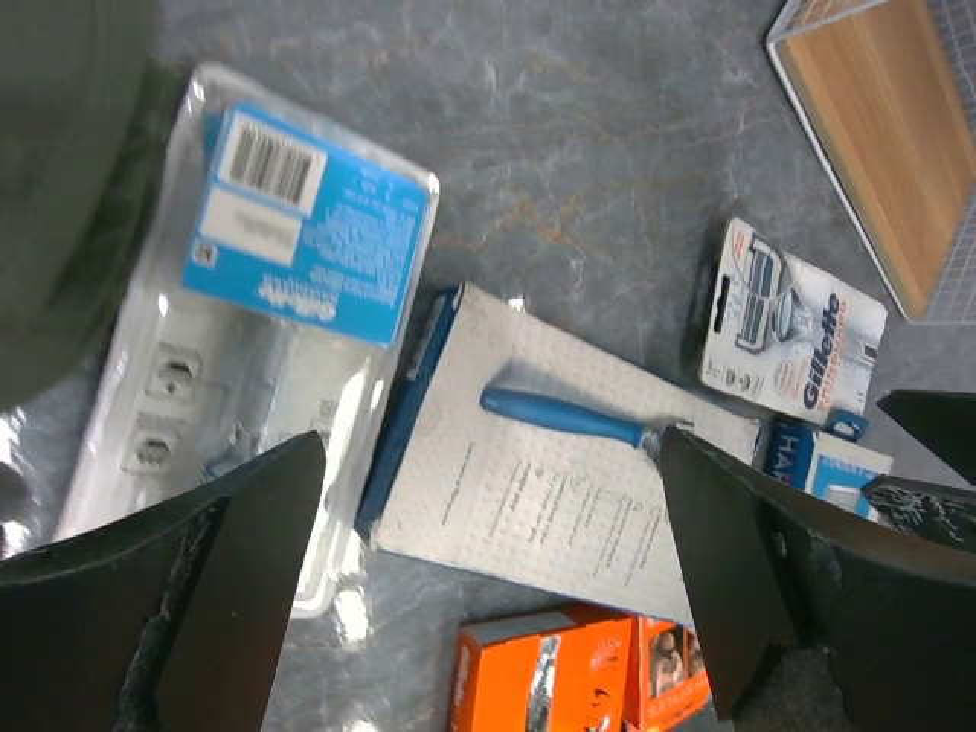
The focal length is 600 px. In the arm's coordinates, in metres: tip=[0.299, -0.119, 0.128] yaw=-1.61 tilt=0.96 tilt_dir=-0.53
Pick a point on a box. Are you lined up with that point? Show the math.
Box: at (543, 671)
Spot straight below the gripper: (338, 397)
Gap right in the picture ≈ 0.097 m
Gap up in the picture ≈ -0.145 m
Picture right, in the arm's axes = (cos(yaw), sin(yaw)) = (cos(-1.61), sin(-1.61)) = (-0.039, -0.999)
Picture up, in the arm's axes = (-sin(yaw), cos(yaw)) = (0.999, -0.039)
Move = gap right · picture right + gap up · picture up = 0.097 · (-0.039, -0.999) + (-0.145) · (0.999, -0.039) = (-0.149, -0.091) m
New position = tip + move = (0.299, -0.119) + (-0.149, -0.091) = (0.150, -0.210) m
Distance to move = √((-0.149)² + (-0.091)²) = 0.175 m
Lined up (within 0.02 m)? 0.175 ≥ 0.02, so no
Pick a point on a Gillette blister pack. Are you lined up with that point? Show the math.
Gillette blister pack: at (795, 336)
Spot straight below the gripper: (338, 397)
Gap right in the picture ≈ 0.307 m
Gap up in the picture ≈ 0.020 m
Picture right, in the arm's axes = (cos(yaw), sin(yaw)) = (cos(-1.61), sin(-1.61)) = (-0.039, -0.999)
Picture up, in the arm's axes = (-sin(yaw), cos(yaw)) = (0.999, -0.039)
Move = gap right · picture right + gap up · picture up = 0.307 · (-0.039, -0.999) + 0.020 · (0.999, -0.039) = (0.008, -0.307) m
New position = tip + move = (0.299, -0.119) + (0.008, -0.307) = (0.307, -0.426) m
Distance to move = √(0.008² + (-0.307)²) = 0.307 m
Lined up (within 0.02 m)? 0.307 ≥ 0.02, so no
